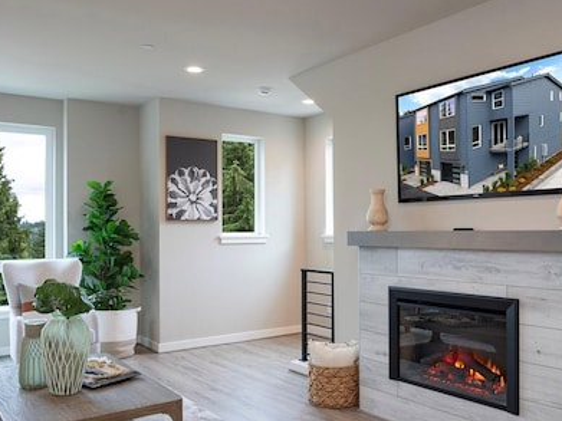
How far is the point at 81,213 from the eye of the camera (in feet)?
19.7

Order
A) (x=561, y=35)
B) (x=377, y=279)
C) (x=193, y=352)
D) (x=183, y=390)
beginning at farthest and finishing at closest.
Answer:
(x=193, y=352), (x=183, y=390), (x=377, y=279), (x=561, y=35)

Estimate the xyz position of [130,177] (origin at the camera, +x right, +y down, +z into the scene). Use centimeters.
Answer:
(-162, -35, 629)

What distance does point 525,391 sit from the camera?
2802 mm

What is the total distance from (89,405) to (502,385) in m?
2.06

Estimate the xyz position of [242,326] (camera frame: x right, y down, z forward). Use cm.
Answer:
(-42, 127, 628)

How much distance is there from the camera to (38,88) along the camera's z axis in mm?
5566

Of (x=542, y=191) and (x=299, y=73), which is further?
(x=299, y=73)

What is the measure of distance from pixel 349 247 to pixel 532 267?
171 cm

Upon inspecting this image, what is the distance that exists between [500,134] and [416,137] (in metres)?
0.66

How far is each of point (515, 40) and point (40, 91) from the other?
173 inches

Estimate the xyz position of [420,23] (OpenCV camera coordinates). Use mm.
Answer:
(896, -1197, 3674)

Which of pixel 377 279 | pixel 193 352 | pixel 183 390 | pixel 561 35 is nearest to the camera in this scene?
pixel 561 35

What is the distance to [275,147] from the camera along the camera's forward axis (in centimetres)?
664

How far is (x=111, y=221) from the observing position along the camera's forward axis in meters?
5.70

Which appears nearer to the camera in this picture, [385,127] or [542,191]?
[542,191]

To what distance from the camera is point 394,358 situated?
3531 millimetres

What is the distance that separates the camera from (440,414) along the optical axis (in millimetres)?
3228

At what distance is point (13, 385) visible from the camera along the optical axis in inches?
121

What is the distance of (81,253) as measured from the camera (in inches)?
222

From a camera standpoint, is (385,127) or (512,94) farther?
(385,127)

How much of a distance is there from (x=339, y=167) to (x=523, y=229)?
166 cm

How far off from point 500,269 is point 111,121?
456 cm
